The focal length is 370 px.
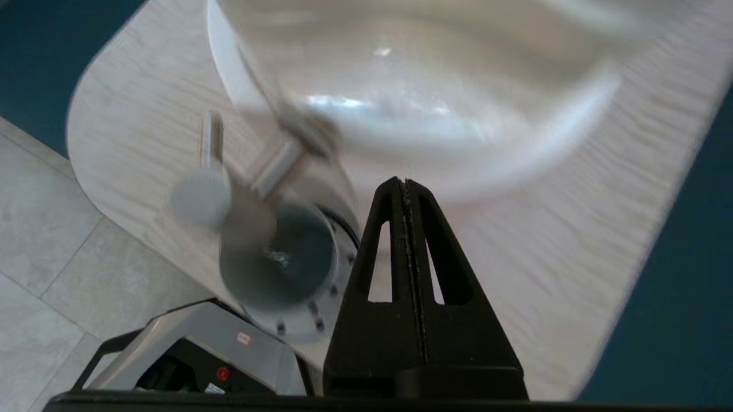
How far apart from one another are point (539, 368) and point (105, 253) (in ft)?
4.435

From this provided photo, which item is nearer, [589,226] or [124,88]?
[589,226]

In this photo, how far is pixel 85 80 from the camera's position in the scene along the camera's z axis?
452 mm

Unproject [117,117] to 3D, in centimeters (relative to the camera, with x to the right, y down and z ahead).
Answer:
(-30.5, -11.1, 43.9)

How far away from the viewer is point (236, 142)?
16.38 inches

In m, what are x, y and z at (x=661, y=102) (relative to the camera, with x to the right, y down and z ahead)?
(0.328, -0.119, 0.403)

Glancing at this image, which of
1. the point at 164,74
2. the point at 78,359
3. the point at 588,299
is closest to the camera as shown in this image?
the point at 588,299

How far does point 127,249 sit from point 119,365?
1.451 feet

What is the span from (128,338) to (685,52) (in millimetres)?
1213

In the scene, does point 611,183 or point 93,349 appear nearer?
point 611,183

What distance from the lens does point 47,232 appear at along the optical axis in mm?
1242

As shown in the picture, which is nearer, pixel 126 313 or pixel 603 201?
pixel 603 201

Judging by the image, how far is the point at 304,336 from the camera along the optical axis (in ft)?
1.020

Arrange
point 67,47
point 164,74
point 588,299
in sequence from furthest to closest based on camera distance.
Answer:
point 67,47 → point 164,74 → point 588,299

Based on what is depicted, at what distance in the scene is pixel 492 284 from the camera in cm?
36.6

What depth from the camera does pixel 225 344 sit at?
2.845ft

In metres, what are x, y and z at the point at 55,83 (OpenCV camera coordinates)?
(-0.627, -0.250, 0.723)

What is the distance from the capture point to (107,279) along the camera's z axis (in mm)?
1187

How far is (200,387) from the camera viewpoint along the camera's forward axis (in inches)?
34.00

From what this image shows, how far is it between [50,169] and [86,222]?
0.263m

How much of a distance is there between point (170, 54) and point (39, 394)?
1.282m

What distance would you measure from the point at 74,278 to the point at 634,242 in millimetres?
1508

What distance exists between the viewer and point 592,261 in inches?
14.40
